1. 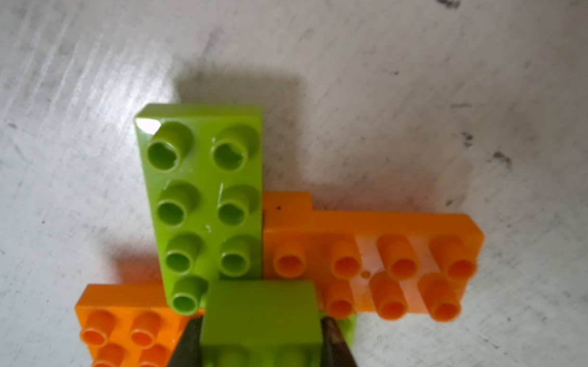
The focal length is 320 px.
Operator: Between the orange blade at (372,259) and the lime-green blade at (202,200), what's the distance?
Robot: Estimated: 5.5 cm.
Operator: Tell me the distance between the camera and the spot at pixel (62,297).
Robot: That's 12.6 cm.
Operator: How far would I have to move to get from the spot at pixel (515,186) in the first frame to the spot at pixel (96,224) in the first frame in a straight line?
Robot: It's about 15.1 cm.
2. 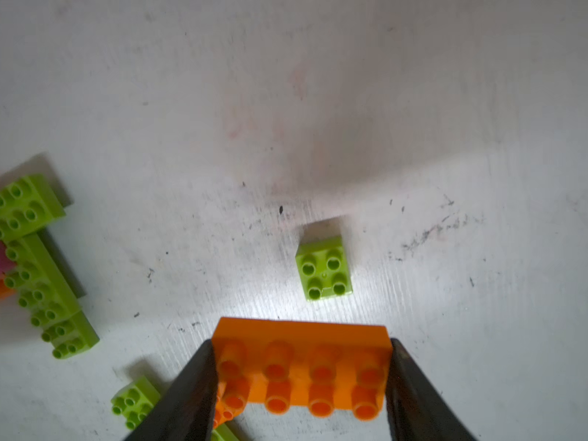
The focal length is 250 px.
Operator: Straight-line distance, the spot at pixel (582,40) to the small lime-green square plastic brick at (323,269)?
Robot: I'd say 19.9 cm.
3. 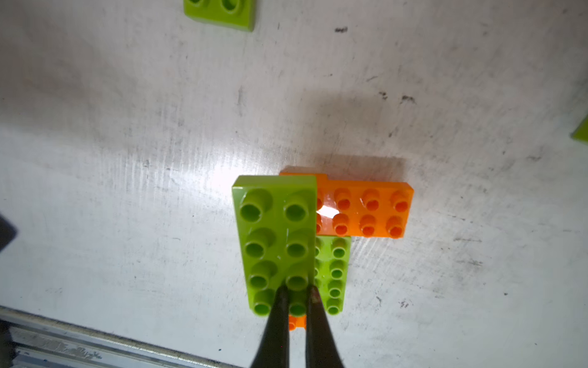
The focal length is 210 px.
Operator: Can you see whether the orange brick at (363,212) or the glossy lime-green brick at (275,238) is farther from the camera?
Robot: The farther one is the orange brick.
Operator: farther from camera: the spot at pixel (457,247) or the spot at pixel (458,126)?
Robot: the spot at pixel (457,247)
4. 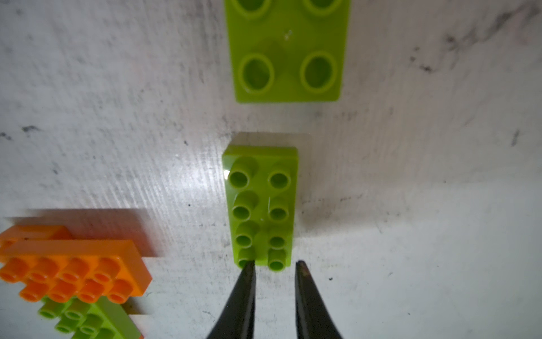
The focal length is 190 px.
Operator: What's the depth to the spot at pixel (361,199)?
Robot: Around 10.4 cm.
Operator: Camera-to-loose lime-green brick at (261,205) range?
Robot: Around 8.6 cm.
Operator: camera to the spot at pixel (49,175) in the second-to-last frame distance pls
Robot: Roughly 14.6 cm.
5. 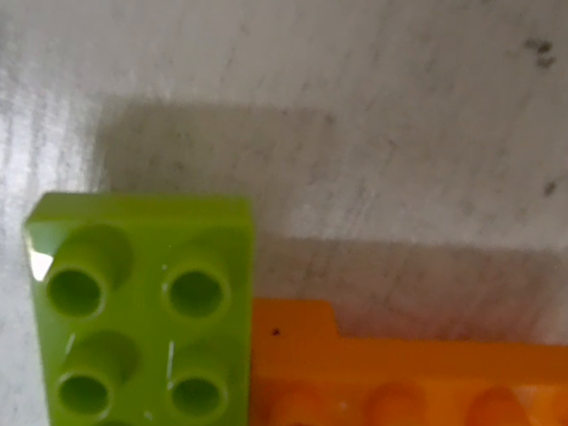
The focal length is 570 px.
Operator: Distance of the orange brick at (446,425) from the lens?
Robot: Depth: 10.0 cm.
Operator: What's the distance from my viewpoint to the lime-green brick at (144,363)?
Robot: About 8.1 cm.
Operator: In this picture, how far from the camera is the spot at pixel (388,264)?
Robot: 11.3 cm, roughly.
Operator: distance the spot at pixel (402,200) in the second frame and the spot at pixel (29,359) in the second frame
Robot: 35.0 cm
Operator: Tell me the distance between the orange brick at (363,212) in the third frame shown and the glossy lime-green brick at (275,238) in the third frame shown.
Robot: Around 6.5 cm, point to point.
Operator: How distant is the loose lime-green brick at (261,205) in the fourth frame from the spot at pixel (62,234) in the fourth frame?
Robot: Estimated: 12.1 cm.
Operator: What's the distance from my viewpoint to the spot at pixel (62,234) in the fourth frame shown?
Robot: About 11.0 cm from the camera.
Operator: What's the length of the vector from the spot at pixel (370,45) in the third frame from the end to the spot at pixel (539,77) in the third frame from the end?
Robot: Roughly 10.1 cm.
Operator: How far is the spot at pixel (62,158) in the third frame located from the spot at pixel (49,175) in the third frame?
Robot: roughly 1.8 cm
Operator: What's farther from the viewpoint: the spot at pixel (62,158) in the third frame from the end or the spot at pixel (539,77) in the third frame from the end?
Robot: My answer is the spot at pixel (62,158) in the third frame from the end.
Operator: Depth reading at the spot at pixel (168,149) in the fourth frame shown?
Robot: That's 9.0 cm.
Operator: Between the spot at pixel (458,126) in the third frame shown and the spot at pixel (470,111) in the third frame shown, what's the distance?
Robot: Approximately 1.0 cm.
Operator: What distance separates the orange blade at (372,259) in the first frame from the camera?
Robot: It's about 10.6 cm away.
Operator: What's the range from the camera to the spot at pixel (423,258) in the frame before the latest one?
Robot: It's about 12.4 cm away.
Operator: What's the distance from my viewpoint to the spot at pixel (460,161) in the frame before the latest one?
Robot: 9.5 cm.
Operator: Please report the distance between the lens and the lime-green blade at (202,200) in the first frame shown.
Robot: The camera is 8.7 cm from the lime-green blade at (202,200) in the first frame shown.
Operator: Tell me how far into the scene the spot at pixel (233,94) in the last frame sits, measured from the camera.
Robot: Roughly 9.5 cm.
